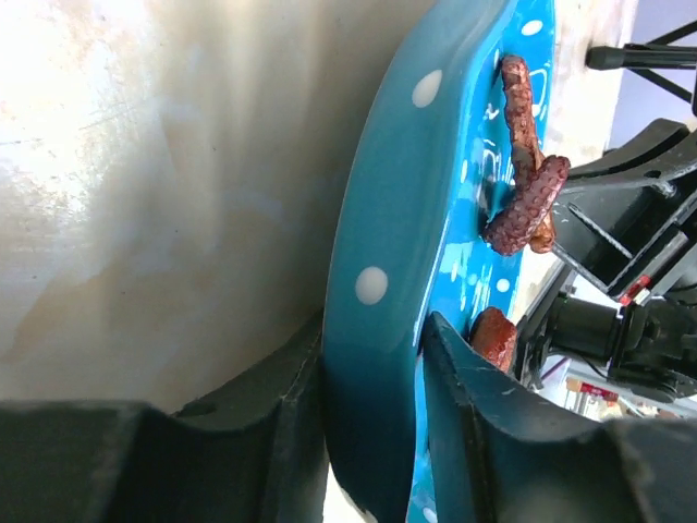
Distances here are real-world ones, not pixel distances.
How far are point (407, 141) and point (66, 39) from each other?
2.32 inches

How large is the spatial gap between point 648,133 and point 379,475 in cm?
26.5

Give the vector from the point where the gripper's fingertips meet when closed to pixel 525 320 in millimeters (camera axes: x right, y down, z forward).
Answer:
(155, 36, 276)

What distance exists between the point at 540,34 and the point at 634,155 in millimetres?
123

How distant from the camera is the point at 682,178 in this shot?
0.238 metres

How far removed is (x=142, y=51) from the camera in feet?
0.278

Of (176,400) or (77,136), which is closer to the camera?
(77,136)

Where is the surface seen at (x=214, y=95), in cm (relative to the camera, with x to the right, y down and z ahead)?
(-2.8, -3.5, 9.9)

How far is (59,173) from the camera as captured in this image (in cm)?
7.9

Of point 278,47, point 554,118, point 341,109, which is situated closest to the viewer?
point 278,47

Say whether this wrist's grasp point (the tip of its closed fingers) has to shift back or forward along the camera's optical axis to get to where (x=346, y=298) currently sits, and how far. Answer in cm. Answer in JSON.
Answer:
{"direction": "back", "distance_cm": 5.3}

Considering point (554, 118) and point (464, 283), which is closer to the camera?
point (464, 283)

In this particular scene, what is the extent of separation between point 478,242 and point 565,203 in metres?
0.074

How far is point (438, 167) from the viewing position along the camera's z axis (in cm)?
8.8

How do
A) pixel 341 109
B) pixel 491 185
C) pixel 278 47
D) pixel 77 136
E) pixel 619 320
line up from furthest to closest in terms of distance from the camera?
pixel 619 320 > pixel 491 185 > pixel 341 109 > pixel 278 47 > pixel 77 136

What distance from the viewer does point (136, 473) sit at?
0.032m

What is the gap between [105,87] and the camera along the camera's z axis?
81 millimetres

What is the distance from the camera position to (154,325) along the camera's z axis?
0.101m

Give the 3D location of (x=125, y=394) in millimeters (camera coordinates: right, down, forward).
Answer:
(-46, 28, 100)

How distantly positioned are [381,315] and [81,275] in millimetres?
55

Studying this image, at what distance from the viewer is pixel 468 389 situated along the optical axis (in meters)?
0.083

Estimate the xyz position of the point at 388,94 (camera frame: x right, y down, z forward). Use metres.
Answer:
(0.009, -0.035, 0.099)

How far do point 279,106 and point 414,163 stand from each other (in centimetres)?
4.3

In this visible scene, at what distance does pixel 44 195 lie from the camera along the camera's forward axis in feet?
0.256

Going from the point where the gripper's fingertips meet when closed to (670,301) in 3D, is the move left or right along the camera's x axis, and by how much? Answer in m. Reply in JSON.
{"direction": "right", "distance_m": 0.201}

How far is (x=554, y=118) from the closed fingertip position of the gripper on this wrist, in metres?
0.268

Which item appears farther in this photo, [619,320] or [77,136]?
[619,320]
